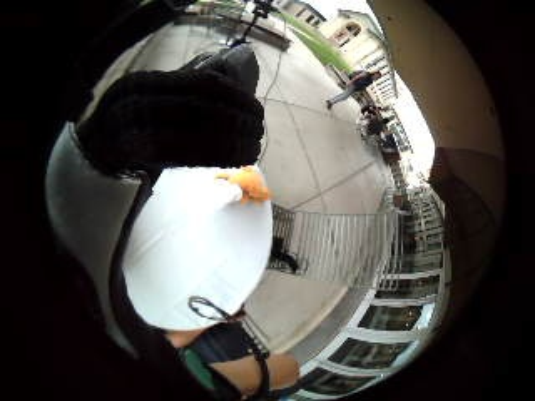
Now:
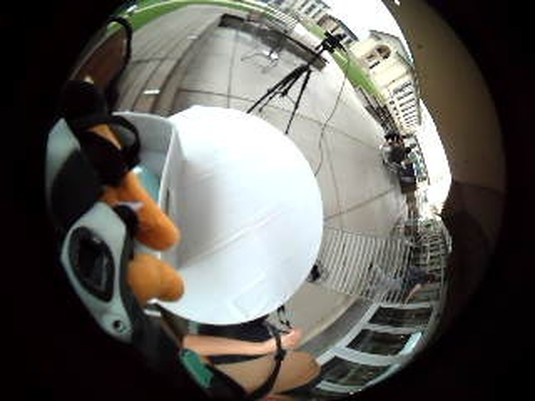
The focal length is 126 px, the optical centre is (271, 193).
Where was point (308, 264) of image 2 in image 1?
[259, 267]
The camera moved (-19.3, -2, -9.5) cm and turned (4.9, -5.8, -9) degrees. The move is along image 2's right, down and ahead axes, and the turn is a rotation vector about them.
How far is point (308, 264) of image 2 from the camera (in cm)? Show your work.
In image 1: (259, 267)
Lens distortion: too large to triangulate
Estimated depth ≈ 45.6 cm
